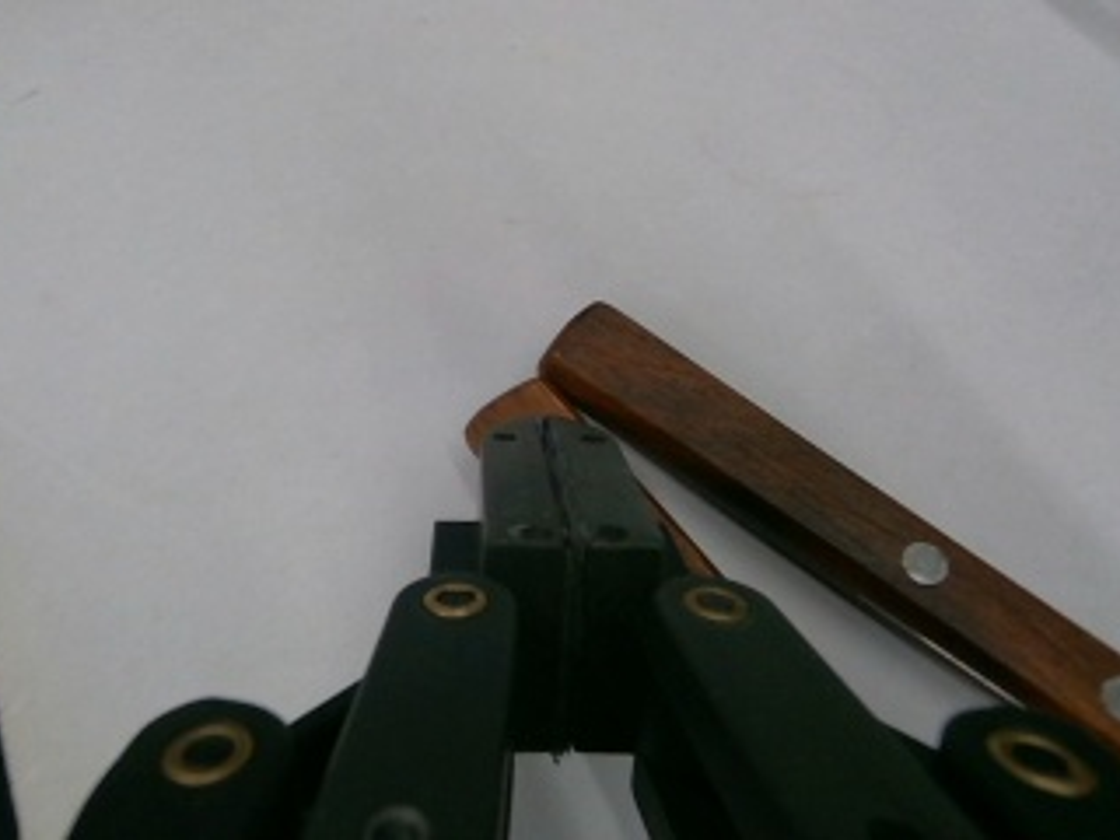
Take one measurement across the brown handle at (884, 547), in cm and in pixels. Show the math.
Actual size ≈ 1.2 cm
Endpoints: (852, 596), (909, 512)
Apparent size = √((909 - 852)² + (596 - 512)²) = 102 px
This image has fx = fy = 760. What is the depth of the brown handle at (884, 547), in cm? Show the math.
Distance = focal length · actual size / apparent size = 760 · 1.2 / 102 = 8.9 cm
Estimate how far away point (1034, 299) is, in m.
0.130
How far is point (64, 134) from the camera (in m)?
0.163
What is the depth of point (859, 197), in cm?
14.2
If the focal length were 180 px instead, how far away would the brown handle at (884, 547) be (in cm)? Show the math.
Distance = focal length · actual size / apparent size = 180 · 1.2 / 102 = 2.1 cm
